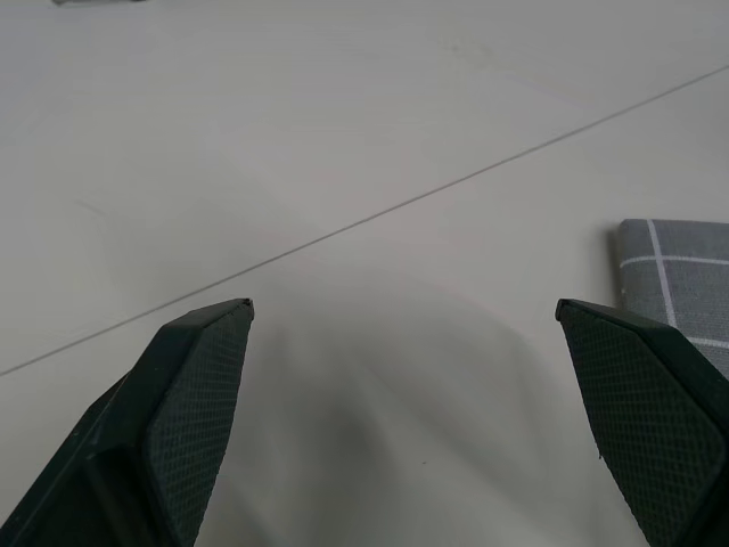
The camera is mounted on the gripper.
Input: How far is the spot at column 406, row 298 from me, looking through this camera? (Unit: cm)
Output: 15.0 centimeters
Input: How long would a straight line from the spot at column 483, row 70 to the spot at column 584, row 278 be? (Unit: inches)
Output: 6.4 inches
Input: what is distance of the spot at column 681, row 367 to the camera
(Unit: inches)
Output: 2.5 inches
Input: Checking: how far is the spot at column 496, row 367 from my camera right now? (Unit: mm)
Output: 132 millimeters
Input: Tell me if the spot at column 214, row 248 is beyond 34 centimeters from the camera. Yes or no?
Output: no
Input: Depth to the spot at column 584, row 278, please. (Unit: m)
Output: 0.155 meters
